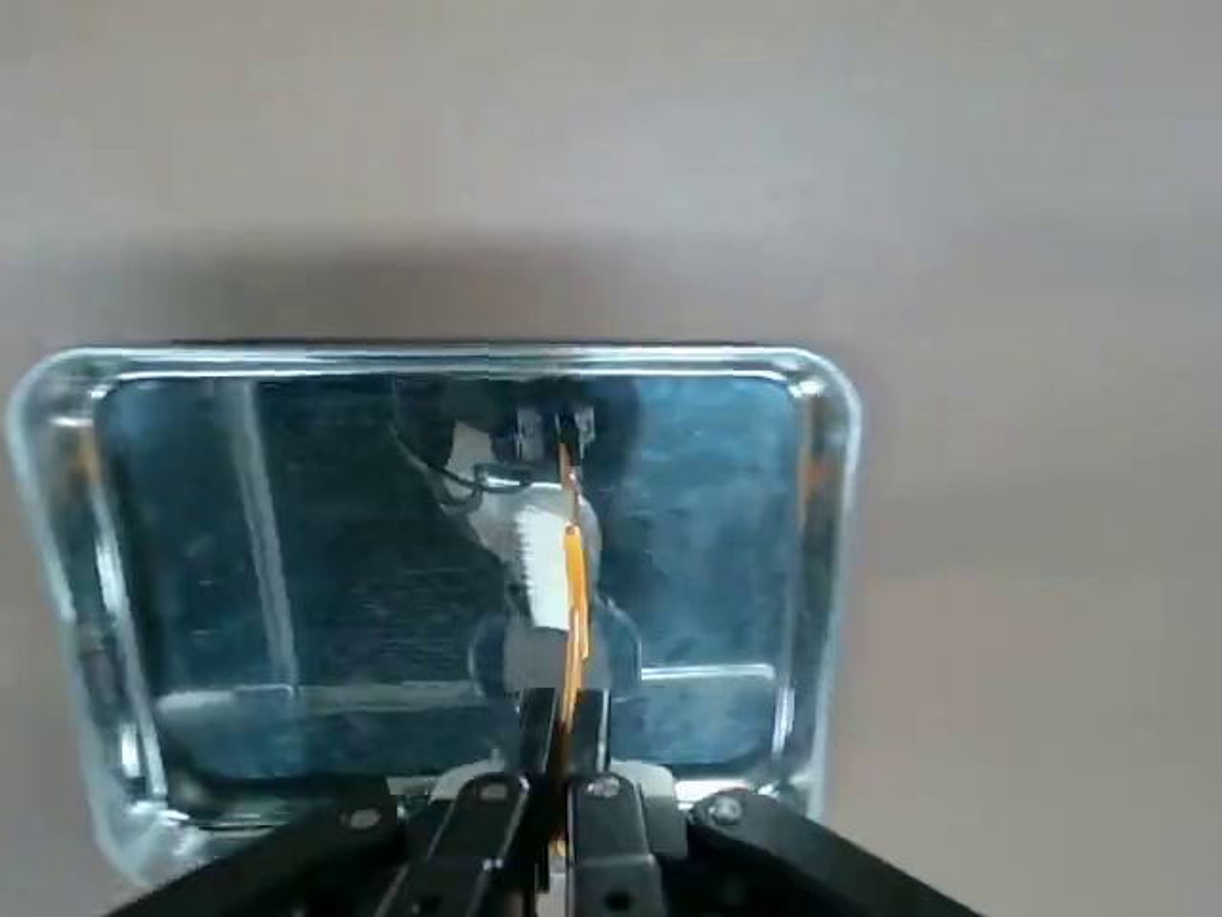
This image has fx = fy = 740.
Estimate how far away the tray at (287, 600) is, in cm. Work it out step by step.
True span: about 27.3 cm
Opposite edges: (59, 616), (837, 597)
Apparent span = sqrt((837 - 59)^2 + (616 - 597)^2) = 778 px
Depth = focal length * true span / apparent span = 740 * 27.3 / 778 = 26.0 cm
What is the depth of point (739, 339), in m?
0.254
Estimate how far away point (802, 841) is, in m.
0.094
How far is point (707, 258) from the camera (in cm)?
24.6
